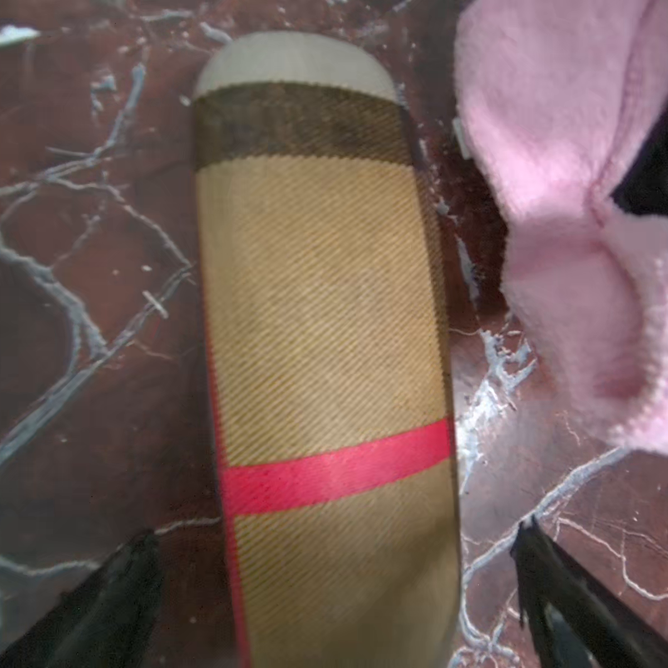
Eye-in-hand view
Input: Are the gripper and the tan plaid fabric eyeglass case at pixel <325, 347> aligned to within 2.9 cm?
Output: no
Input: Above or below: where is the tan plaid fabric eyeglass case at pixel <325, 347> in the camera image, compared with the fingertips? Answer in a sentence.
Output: The tan plaid fabric eyeglass case at pixel <325, 347> appears above the fingertips in the camera image.
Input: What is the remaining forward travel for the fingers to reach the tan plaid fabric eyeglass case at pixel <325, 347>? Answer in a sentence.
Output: Only counting the approach direction, the tan plaid fabric eyeglass case at pixel <325, 347> is forward of the fingertip plane by 0.7 cm.
